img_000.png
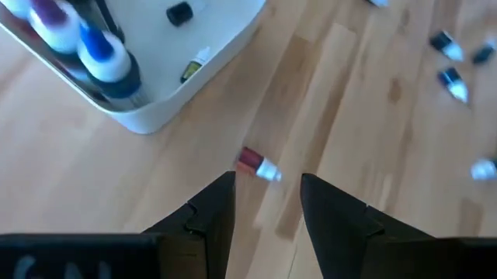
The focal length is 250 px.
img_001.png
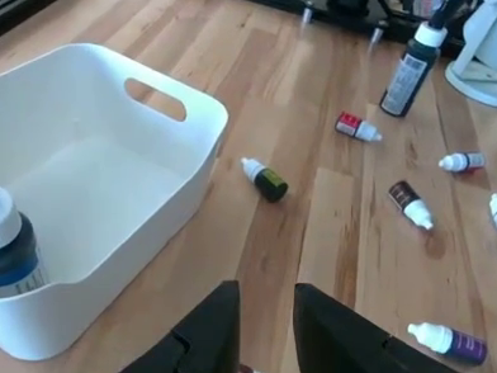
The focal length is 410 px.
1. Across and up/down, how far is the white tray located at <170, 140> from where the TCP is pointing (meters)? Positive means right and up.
-0.063, +0.013
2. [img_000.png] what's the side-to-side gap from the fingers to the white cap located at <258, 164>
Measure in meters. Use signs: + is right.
-0.003
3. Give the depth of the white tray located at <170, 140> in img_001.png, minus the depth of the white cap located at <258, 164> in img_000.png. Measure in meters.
0.075
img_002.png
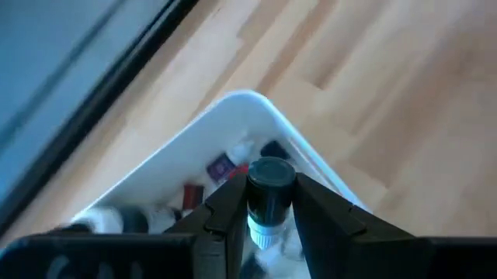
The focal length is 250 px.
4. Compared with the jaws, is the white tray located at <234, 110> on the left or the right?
left
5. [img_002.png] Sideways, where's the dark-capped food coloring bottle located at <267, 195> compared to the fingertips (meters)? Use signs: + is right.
-0.004
